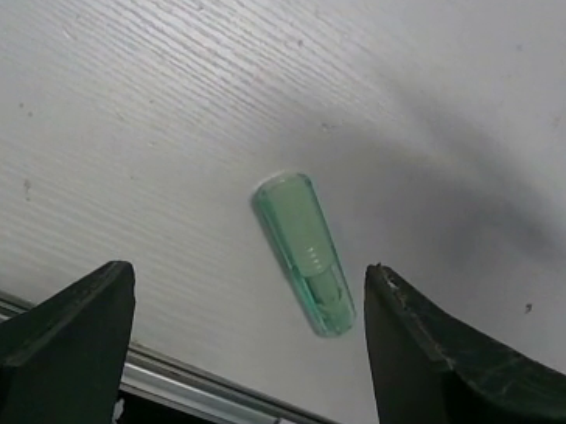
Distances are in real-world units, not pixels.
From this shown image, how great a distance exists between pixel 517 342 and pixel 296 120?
0.18 metres

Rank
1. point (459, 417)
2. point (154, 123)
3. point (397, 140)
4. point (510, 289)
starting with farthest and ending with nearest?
point (510, 289) > point (397, 140) > point (154, 123) > point (459, 417)

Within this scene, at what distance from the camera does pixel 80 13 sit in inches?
10.29

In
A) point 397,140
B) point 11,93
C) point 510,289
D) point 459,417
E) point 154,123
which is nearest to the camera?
point 459,417

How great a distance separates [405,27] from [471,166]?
84 millimetres

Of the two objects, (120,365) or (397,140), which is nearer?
(120,365)

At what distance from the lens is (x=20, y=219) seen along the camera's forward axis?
26.1cm

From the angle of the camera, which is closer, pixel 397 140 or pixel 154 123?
pixel 154 123

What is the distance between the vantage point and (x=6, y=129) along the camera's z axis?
25.6 centimetres

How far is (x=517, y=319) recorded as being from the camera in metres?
0.35

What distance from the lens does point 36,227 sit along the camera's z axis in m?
0.26

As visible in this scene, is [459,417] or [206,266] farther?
[206,266]

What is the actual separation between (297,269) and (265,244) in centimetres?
2.0

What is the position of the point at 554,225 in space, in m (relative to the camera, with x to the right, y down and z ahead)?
(0.157, 0.008, 0.356)

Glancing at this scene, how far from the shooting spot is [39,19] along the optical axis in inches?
10.08

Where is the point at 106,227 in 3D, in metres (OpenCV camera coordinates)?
(-0.080, 0.007, 0.273)

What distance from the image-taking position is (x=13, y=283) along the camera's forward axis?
0.26m

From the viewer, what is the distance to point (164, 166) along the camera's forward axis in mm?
279

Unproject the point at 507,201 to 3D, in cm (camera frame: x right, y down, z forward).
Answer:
(12.5, -0.6, 34.3)

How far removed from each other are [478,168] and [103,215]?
199mm

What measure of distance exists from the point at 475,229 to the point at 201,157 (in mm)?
157

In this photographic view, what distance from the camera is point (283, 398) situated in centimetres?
30.9

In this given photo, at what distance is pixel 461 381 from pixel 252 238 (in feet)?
0.73
